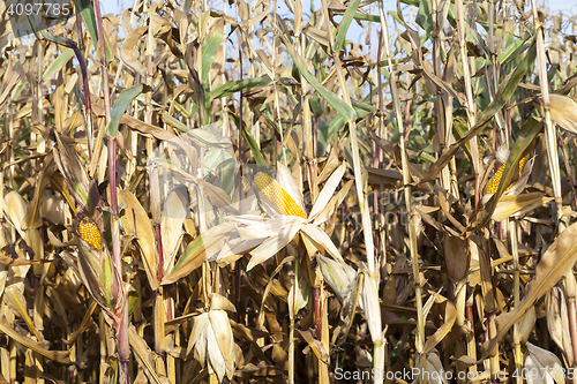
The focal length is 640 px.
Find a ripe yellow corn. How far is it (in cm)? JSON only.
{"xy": [278, 196], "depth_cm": 156.1}
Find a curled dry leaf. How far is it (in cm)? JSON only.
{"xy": [214, 340], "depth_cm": 152.3}
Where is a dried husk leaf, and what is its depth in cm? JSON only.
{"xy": [140, 232], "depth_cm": 160.9}
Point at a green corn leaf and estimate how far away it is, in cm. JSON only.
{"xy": [319, 87], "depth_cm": 134.0}
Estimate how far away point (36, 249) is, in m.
1.943
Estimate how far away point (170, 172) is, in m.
1.671
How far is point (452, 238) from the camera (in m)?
1.595
